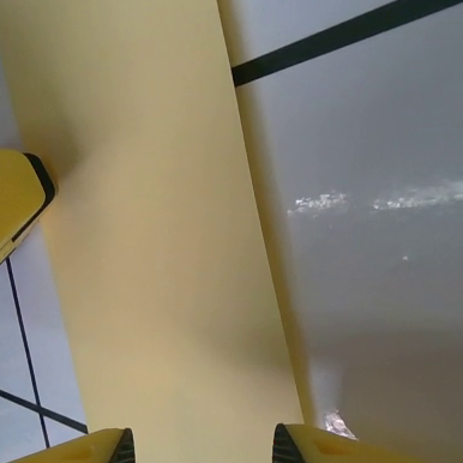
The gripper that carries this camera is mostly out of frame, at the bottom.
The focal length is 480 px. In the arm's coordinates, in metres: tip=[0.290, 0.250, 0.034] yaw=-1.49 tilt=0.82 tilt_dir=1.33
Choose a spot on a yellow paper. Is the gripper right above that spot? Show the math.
Yellow paper: at (118, 67)
Going straight down, the gripper lands at: (274, 408)
Gap right in the picture ~ -0.047 m
Gap up in the picture ~ 0.079 m
Picture right, in the arm's axes = (cos(yaw), sin(yaw)) = (cos(-1.49), sin(-1.49)) = (0.081, -0.997)
Picture up, in the arm's axes = (-sin(yaw), cos(yaw)) = (0.997, 0.081)
Move = gap right * picture right + gap up * picture up = -0.047 * (0.081, -0.997) + 0.079 * (0.997, 0.081) = (0.075, 0.053) m
New position = tip + move = (0.290, 0.250) + (0.075, 0.053) = (0.365, 0.303) m
Length of the move = sqrt(0.075**2 + 0.053**2) = 0.092 m
Lined up (within 0.02 m)? 0.092 >= 0.02, so no
